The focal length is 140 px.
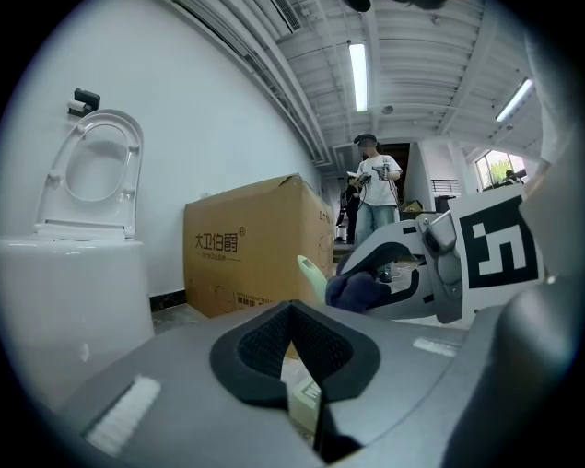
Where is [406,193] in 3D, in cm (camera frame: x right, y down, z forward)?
(324.4, -115.9, 322.3)

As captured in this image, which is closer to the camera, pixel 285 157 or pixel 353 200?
pixel 285 157

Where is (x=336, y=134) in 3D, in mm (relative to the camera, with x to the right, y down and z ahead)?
(1023, -2307, 2723)

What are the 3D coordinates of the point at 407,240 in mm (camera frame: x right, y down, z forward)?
(118, 7, 120)

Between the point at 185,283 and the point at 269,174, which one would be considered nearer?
the point at 185,283

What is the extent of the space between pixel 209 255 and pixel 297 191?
0.50 m

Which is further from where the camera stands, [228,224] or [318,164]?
[318,164]

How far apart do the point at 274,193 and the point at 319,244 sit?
9.94 inches

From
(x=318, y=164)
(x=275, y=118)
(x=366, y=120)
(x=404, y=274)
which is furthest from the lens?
(x=318, y=164)

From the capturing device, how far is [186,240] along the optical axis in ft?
2.35

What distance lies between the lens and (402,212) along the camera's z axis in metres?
1.93

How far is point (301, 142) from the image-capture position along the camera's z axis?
2.73 meters

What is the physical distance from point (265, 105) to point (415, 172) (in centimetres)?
356.4

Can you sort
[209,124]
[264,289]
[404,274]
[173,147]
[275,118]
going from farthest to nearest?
1. [275,118]
2. [404,274]
3. [209,124]
4. [173,147]
5. [264,289]

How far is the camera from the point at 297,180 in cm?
43.0

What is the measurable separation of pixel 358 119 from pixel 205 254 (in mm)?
3407

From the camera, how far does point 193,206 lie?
2.268 ft

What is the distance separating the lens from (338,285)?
15.5 cm

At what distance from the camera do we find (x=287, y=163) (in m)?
2.14

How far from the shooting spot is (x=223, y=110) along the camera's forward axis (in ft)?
3.06

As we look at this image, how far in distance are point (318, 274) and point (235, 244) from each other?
0.42 metres

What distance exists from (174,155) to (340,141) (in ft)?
10.91

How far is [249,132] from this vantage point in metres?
1.27
